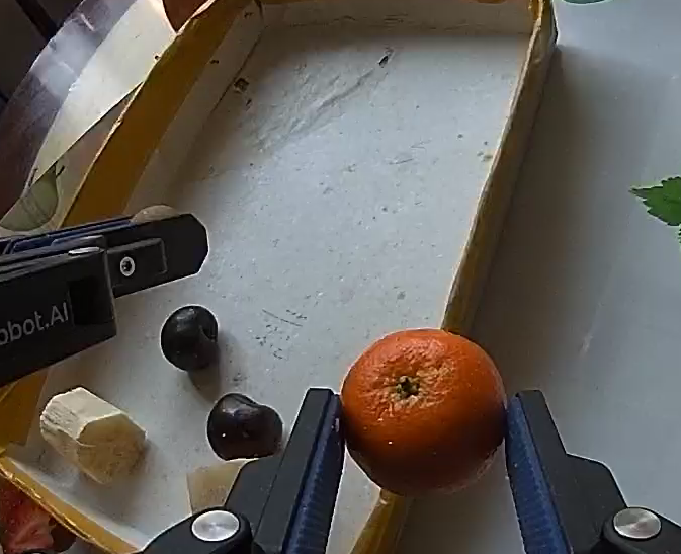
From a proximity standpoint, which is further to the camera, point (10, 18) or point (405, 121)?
point (10, 18)

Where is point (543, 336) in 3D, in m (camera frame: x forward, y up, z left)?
(0.219, -0.022, -0.074)

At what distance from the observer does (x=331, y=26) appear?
33.9 cm

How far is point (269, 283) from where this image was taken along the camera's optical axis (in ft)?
0.892

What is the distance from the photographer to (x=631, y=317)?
0.209 metres

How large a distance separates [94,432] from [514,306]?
0.174 m

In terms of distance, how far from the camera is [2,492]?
0.278 m

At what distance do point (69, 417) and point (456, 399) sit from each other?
183 mm

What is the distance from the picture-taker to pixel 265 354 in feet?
0.837

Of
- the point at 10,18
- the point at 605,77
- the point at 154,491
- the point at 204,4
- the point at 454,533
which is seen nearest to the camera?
the point at 454,533

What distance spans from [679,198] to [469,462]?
0.170 m

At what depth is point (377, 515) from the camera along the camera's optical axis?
175mm

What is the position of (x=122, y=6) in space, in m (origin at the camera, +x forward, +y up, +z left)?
(0.547, 0.260, 0.221)

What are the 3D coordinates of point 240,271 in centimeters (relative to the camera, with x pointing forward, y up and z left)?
(28.1, 0.2, 4.5)

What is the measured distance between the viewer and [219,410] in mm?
224

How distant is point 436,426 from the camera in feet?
0.371

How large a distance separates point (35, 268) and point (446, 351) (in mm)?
79

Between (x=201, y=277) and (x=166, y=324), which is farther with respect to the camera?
(x=201, y=277)

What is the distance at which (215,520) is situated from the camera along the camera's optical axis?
0.084 metres

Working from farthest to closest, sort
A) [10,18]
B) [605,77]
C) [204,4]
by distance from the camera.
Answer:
1. [10,18]
2. [204,4]
3. [605,77]

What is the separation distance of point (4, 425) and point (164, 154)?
0.160m

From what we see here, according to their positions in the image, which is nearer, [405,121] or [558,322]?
[558,322]

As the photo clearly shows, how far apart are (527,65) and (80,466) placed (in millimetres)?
242
